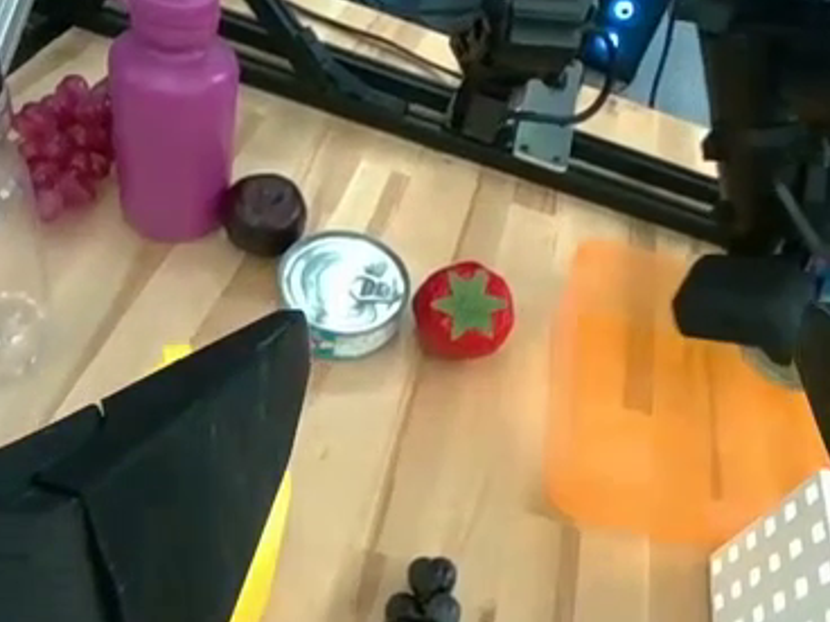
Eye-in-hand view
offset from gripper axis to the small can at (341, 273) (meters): left by 0.116 / down by 0.146
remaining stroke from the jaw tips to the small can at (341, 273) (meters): 0.344
